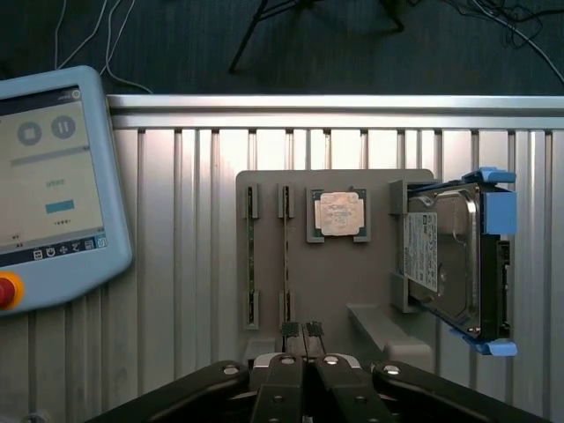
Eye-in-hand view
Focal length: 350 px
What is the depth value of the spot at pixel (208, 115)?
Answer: 14.7 inches.
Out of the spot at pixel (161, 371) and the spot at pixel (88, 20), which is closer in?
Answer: The spot at pixel (161, 371).
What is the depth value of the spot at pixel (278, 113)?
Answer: 14.7 inches.
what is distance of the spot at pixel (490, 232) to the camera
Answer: 8.3 inches.
